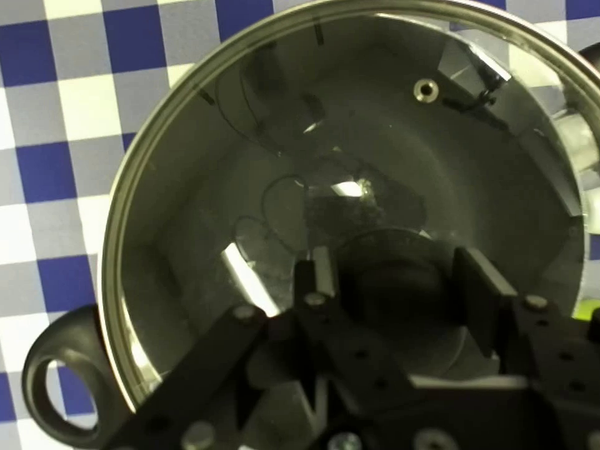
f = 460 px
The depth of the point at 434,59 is 193 millimeters.
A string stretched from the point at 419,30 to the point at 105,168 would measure 251 millimeters.
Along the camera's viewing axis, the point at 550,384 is 88 millimeters out.
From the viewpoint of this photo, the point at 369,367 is 93 millimeters away.
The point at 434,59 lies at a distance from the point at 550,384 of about 146 millimeters.
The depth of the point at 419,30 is 188 millimeters.
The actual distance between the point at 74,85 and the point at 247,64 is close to 199 millimeters.
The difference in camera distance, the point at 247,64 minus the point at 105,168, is -145 millimeters.
